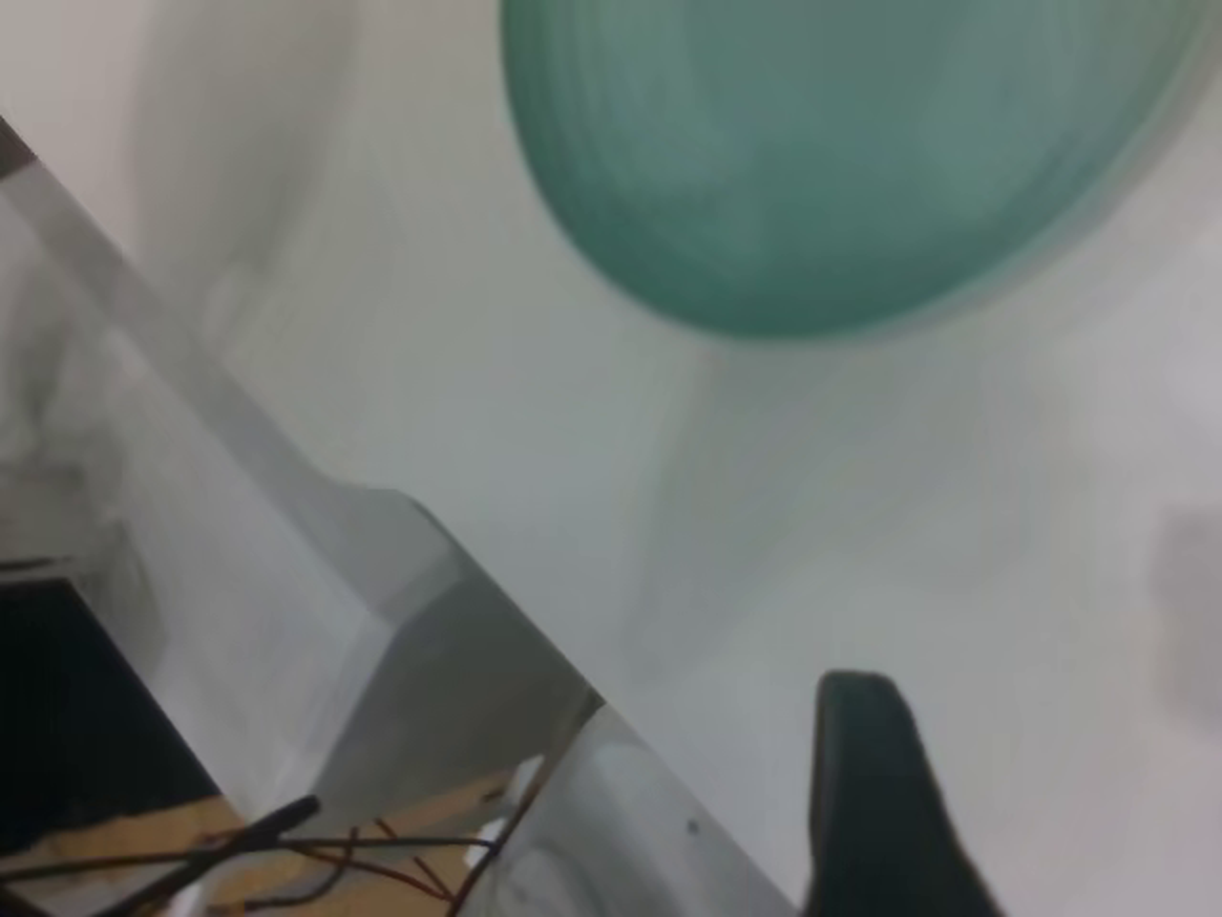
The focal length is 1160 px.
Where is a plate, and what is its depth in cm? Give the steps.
Position in the image: (823, 153)
Edge pixels: (529, 169), (1108, 169)
Size in pixels = 1108 − 529 = 579 px
Actual size ≈ 16.4 cm
Depth = focal length × actual size / size in pixels = 1160 × 16.4 / 579 = 32.9 cm
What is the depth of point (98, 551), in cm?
113.0
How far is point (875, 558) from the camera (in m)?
0.316
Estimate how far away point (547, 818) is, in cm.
70.9
